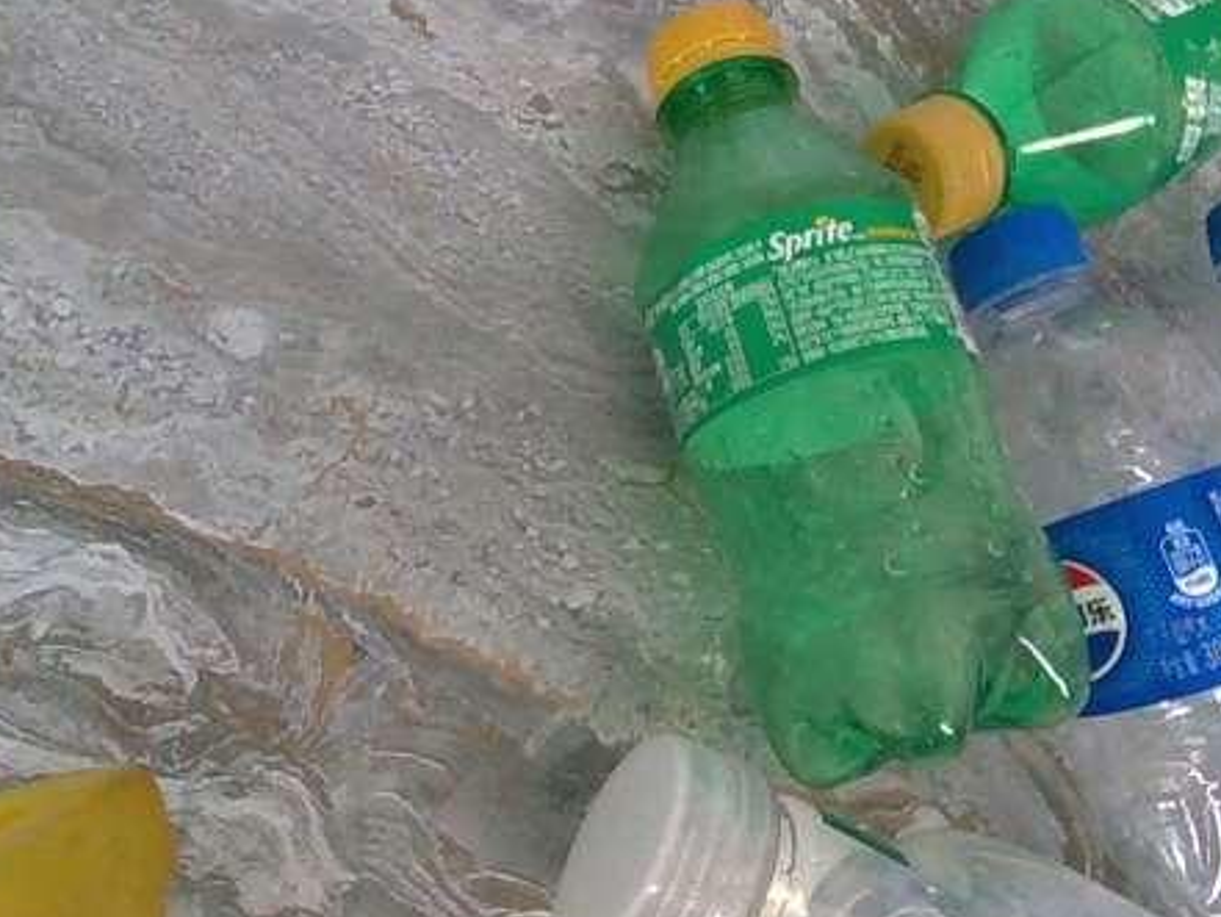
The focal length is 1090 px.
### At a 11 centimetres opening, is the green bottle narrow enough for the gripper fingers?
yes

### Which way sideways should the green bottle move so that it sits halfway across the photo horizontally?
left

